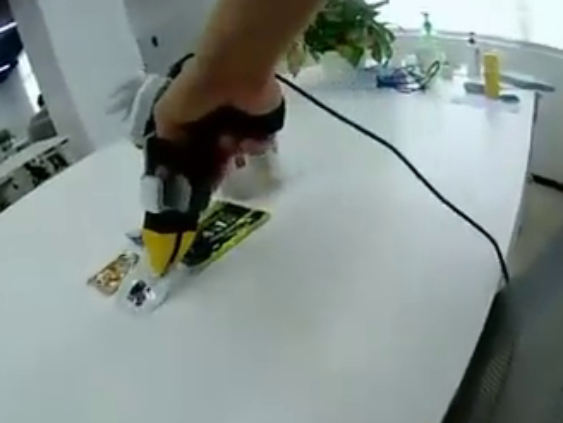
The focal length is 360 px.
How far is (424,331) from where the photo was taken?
0.23 m

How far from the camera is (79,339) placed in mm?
282

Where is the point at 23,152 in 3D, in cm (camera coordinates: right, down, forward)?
(-208.2, -64.6, 245.3)

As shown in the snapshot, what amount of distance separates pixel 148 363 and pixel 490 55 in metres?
1.04

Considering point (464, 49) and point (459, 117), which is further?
point (464, 49)

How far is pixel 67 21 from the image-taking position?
2069mm

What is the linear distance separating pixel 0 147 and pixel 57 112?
1.71 meters

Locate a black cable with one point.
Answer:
(414,169)

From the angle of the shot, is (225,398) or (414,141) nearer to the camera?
(225,398)

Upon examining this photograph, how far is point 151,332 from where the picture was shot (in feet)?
0.90

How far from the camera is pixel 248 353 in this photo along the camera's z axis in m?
0.24

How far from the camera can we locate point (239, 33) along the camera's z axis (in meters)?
0.24

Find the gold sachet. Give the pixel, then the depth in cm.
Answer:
[108,275], 37.0 cm

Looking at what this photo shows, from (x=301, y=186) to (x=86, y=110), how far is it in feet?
8.12

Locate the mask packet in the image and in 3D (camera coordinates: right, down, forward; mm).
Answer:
(225, 232), at (-61, 23, 394)

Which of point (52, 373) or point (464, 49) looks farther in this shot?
point (464, 49)

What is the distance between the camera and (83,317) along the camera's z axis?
0.31 m

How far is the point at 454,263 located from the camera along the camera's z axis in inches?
11.40

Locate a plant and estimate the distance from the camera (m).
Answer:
(340, 28), 0.986 m

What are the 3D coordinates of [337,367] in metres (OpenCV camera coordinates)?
(0.038, 0.099, 0.217)

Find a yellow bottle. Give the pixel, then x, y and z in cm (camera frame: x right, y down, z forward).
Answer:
(490, 71), at (55.9, -41.8, 82.0)
